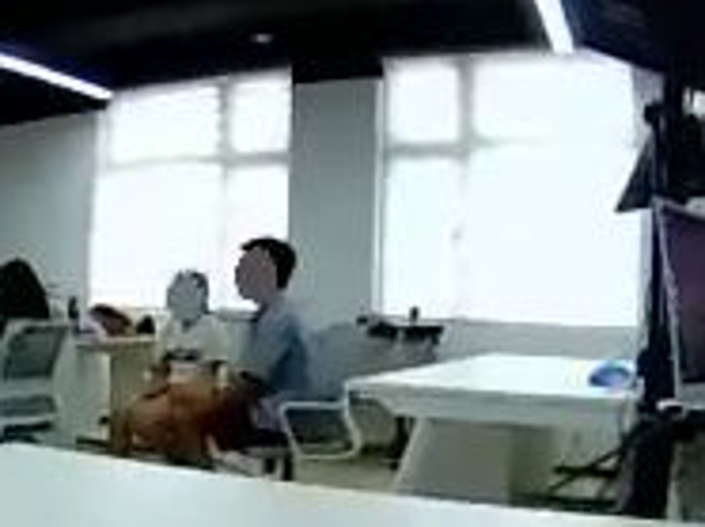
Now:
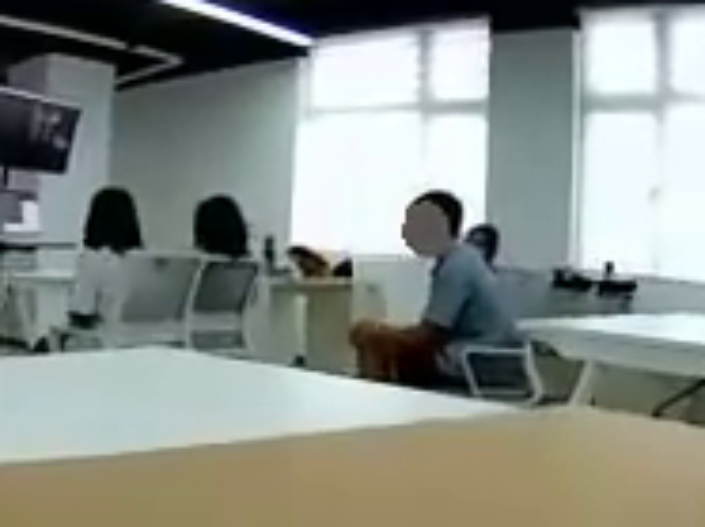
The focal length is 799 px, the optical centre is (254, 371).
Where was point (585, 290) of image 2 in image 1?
[393, 336]
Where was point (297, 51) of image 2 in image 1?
[96, 104]
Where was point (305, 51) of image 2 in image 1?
[104, 104]
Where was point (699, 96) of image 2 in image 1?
[502, 140]
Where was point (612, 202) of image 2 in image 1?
[414, 247]
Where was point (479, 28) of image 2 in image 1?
[280, 78]
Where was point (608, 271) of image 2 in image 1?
[413, 316]
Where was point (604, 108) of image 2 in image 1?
[407, 154]
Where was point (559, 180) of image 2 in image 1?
[360, 227]
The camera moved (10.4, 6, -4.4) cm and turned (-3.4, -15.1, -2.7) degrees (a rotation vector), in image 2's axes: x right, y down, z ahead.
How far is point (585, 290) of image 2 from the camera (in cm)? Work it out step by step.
Same point in image 1: (393, 336)
Lens distortion: too large to triangulate
Estimated depth ≈ 448.1 cm
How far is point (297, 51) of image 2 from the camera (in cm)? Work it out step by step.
Same point in image 1: (96, 104)
Lens distortion: too large to triangulate
Estimated depth ≈ 587.2 cm
